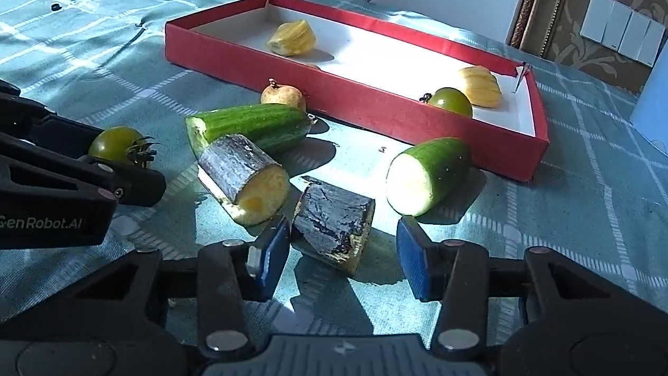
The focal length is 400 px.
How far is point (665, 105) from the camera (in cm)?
37.7
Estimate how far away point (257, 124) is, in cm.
21.2
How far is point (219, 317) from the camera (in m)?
0.06
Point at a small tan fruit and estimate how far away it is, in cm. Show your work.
Pixel: (277, 93)
Opposite edges: (263, 90), (304, 98)
Apparent size = sqrt((304 - 263)^2 + (98 - 90)^2) = 42 px
Real size: about 2.9 cm
Depth = focal length * real size / apparent size = 400 * 2.9 / 42 = 27.6 cm
